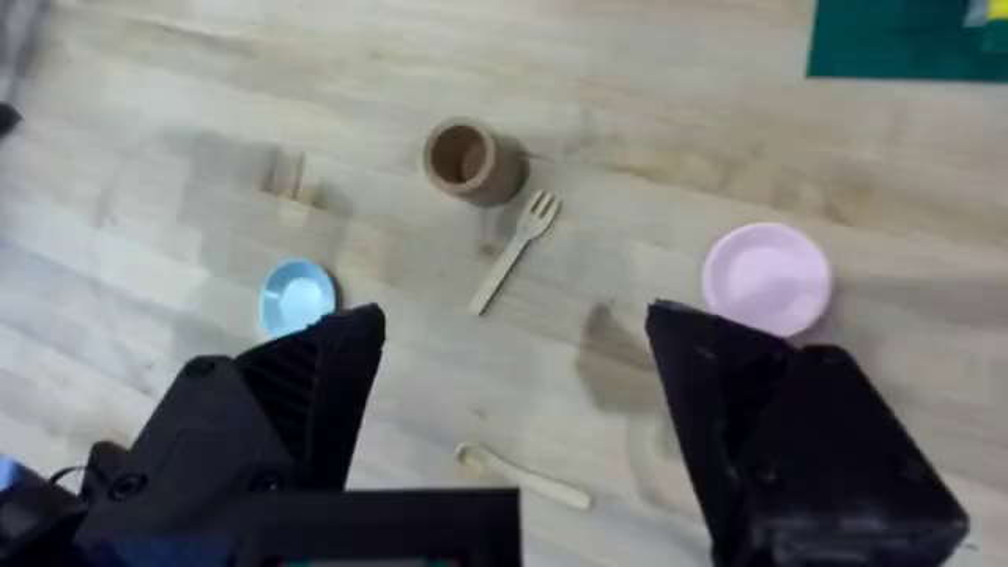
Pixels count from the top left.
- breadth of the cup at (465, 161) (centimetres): 5
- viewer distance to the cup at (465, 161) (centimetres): 47
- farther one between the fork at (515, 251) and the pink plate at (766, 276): fork
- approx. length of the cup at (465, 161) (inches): 3
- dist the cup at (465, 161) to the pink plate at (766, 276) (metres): 0.24
